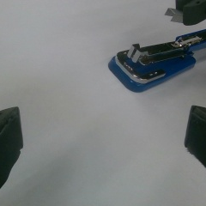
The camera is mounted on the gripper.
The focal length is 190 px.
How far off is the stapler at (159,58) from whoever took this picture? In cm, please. The depth is 23 centimeters.
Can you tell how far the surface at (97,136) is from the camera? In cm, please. 17 centimeters, roughly.
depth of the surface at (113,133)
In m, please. Roughly 0.18 meters from the viewpoint.
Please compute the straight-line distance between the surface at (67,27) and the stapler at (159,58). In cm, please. 14 centimeters
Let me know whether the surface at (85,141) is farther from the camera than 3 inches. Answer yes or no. Yes.
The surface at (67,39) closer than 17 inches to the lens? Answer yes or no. Yes.
